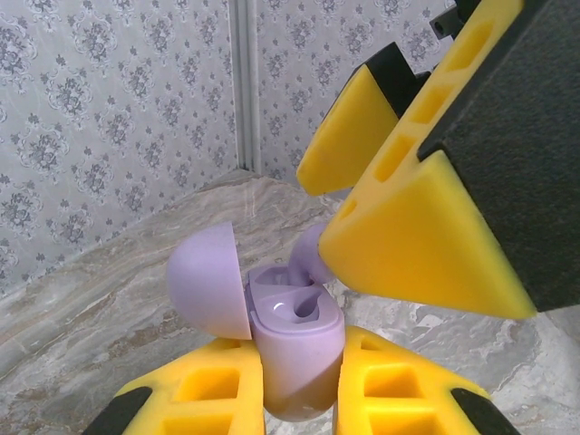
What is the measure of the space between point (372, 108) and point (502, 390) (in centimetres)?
37.4

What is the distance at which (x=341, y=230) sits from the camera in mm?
74

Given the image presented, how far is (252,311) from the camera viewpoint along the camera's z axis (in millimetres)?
79

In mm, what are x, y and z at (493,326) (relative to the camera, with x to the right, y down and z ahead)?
(258, 141, 457)

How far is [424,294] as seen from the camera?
70mm

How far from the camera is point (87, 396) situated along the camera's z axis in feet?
1.202

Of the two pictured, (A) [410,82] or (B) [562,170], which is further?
(A) [410,82]

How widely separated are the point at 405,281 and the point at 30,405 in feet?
1.456

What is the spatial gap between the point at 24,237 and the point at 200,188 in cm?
34.7

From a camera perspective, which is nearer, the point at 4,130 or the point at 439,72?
the point at 439,72

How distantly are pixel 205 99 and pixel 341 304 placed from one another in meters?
0.497

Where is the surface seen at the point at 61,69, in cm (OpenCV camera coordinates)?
(-31.9, -20.3, 48.0)

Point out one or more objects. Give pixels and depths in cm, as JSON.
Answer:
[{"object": "lilac earbud", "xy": [313, 253], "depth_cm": 8.5}]

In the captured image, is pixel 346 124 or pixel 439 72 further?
pixel 346 124

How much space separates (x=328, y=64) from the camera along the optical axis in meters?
0.689

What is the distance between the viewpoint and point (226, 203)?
0.705m

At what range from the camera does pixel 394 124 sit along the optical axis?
17.2cm

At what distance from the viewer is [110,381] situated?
0.381 m
